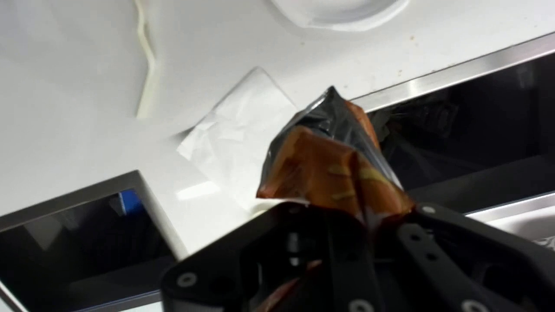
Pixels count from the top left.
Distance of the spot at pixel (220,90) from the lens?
About 31.2 cm.
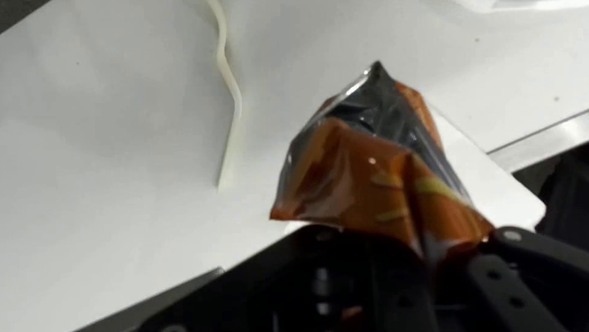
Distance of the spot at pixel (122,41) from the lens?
About 27.1 cm.
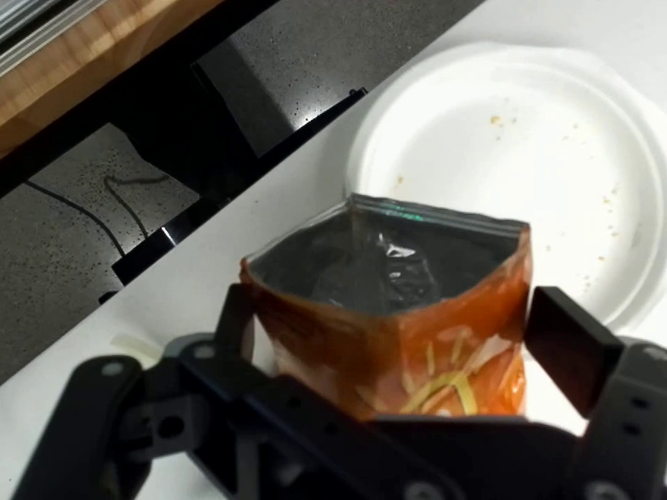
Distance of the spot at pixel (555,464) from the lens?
About 8.7 cm.
